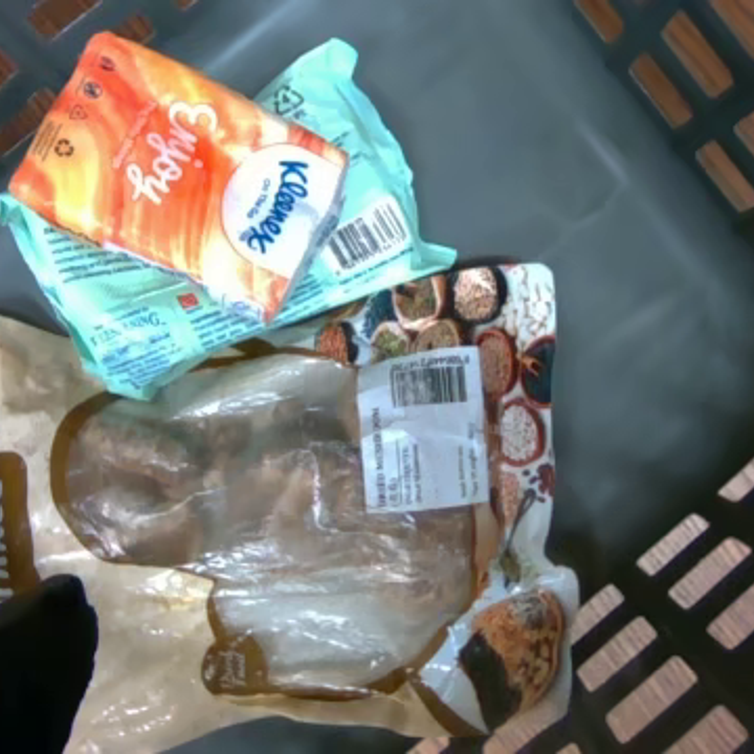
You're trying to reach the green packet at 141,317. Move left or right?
left
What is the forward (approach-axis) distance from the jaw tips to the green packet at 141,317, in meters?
about 0.125 meters
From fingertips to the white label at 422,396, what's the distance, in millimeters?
about 126 millimeters
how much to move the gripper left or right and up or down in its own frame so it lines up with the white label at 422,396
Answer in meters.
0.005 meters to the left, 0.029 meters down
